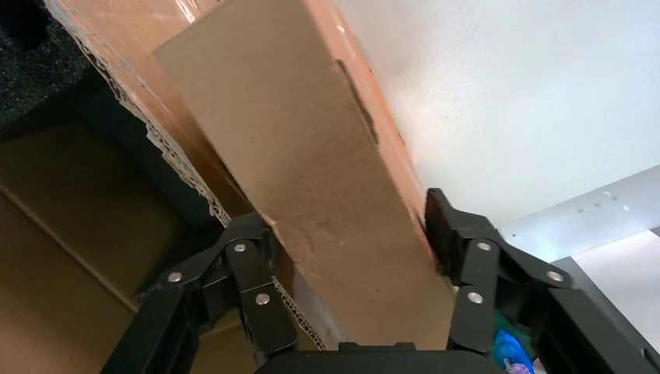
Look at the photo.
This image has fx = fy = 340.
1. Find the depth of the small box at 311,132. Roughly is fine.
Roughly 112 mm.
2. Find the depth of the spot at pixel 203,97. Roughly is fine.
Roughly 109 mm.
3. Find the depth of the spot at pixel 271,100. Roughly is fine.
Roughly 108 mm.
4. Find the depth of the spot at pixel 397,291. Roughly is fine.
Roughly 137 mm.
